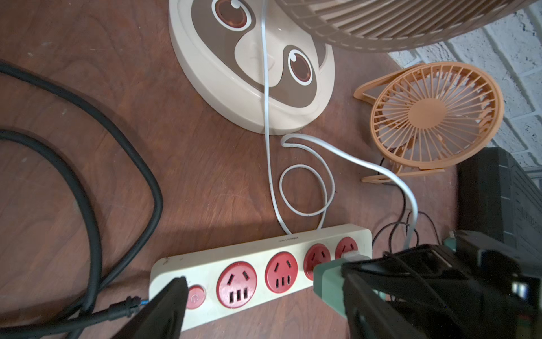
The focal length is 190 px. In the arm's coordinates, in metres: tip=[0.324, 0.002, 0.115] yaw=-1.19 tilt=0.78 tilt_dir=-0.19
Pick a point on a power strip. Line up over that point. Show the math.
Power strip: at (202, 266)
Going straight down, the gripper lands at: (226, 252)
Gap right in the picture ≈ -0.021 m
Gap up in the picture ≈ -0.006 m
Picture right, in the arm's axes = (cos(yaw), sin(yaw)) = (cos(-1.19), sin(-1.19)) = (0.372, -0.928)
Picture up, in the arm's axes = (-sin(yaw), cos(yaw)) = (0.928, 0.372)
Move = gap right × picture right + gap up × picture up = -0.021 × (0.372, -0.928) + (-0.006) × (0.928, 0.372) = (-0.013, 0.017) m
Goal = tip + move = (0.324, 0.002) + (-0.013, 0.017) = (0.311, 0.019) m
Distance to move = √((-0.013)² + 0.017²) = 0.021 m
Already lined up (within 0.02 m)? 0.021 ≥ 0.02, so no
